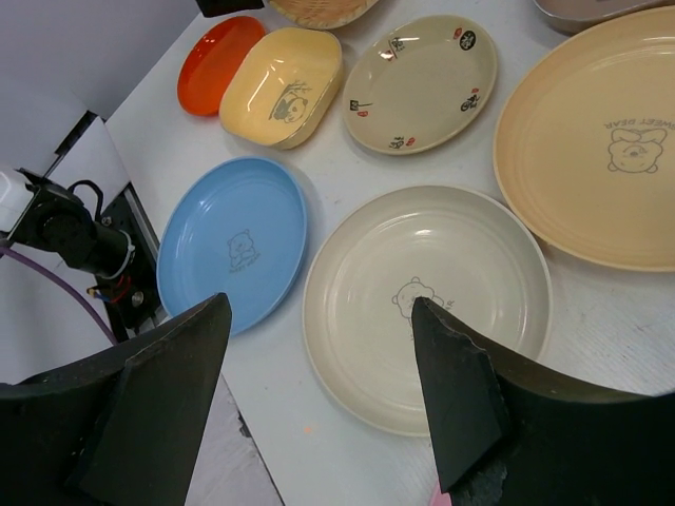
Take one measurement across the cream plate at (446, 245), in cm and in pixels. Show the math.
Actual size ≈ 19.7 cm
Edge pixels: (318, 375), (525, 228)
Size in pixels = √((525 - 318)² + (375 - 228)²) = 254 px
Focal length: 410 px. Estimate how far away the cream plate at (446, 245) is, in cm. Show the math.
Distance = focal length × actual size / size in pixels = 410 × 19.7 / 254 = 31.8 cm
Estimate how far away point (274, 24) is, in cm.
54.3
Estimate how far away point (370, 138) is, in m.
0.405
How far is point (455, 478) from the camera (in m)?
0.096
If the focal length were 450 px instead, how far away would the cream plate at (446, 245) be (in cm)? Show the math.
Distance = focal length × actual size / size in pixels = 450 × 19.7 / 254 = 34.9 cm
